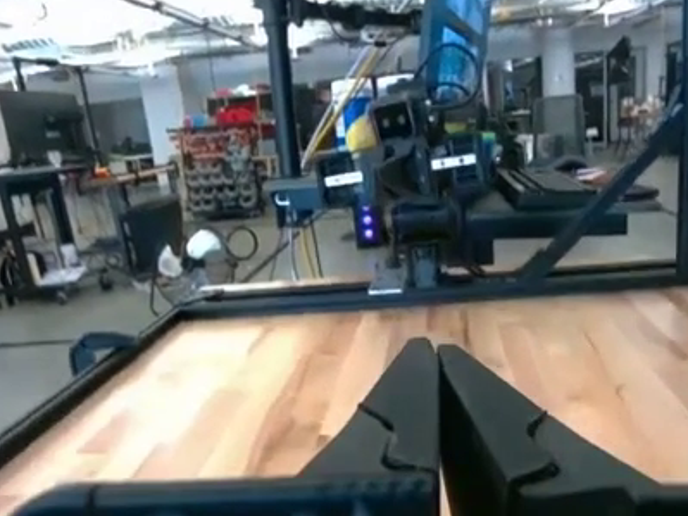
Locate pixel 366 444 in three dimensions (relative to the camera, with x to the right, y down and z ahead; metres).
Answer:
(0.003, 0.022, 0.066)

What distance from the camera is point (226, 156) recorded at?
489.4cm

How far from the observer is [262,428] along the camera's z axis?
467mm

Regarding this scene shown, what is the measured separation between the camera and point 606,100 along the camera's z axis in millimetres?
4220

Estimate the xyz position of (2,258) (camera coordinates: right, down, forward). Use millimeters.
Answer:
(-2496, 3, 4302)

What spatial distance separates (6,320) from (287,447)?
4.325 meters

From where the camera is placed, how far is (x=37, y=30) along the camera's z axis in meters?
4.676

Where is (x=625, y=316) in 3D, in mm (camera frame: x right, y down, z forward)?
(278, 58, 528)

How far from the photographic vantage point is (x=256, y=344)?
2.110 feet

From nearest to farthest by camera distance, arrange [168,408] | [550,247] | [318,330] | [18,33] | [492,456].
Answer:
[492,456], [168,408], [318,330], [550,247], [18,33]

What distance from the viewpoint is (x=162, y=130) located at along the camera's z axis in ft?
16.341

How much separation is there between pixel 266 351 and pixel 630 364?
368 millimetres

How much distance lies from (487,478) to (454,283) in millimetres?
635

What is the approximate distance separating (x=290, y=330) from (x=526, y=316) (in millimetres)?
271

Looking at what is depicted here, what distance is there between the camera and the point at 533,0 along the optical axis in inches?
168.64

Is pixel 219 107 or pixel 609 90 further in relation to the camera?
pixel 219 107

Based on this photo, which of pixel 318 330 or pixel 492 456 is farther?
pixel 318 330

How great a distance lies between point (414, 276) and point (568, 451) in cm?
70.1

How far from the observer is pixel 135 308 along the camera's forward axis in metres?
3.794

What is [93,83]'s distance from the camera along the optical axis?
4777mm

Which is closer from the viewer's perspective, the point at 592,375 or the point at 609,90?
the point at 592,375

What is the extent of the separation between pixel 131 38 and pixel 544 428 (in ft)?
17.641

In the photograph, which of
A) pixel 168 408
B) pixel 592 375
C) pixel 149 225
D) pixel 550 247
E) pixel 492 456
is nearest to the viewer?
pixel 492 456
